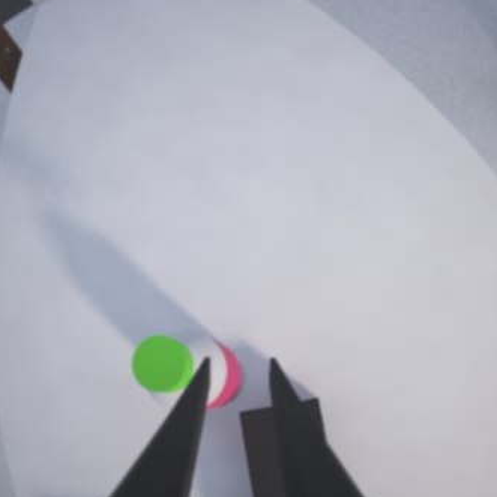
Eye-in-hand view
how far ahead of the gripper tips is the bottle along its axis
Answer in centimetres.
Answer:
2.3cm
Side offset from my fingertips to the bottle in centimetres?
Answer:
3.1cm to the left
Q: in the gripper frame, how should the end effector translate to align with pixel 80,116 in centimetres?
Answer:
23.1cm to the left, 22.4cm up
